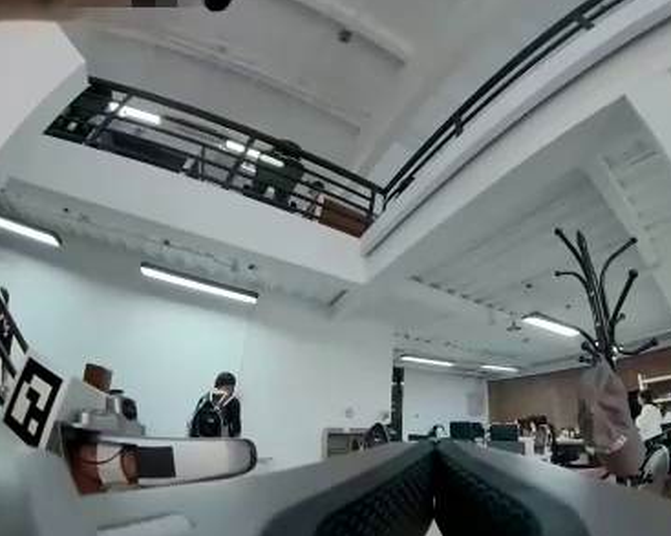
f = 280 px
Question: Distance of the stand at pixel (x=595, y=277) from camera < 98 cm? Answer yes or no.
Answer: yes

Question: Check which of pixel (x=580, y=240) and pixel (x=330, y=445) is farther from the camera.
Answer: pixel (x=330, y=445)

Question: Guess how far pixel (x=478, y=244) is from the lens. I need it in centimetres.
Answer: approx. 207 cm

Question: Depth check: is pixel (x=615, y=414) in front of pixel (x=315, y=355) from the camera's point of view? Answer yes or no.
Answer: yes

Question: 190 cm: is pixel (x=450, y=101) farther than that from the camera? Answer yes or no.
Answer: yes

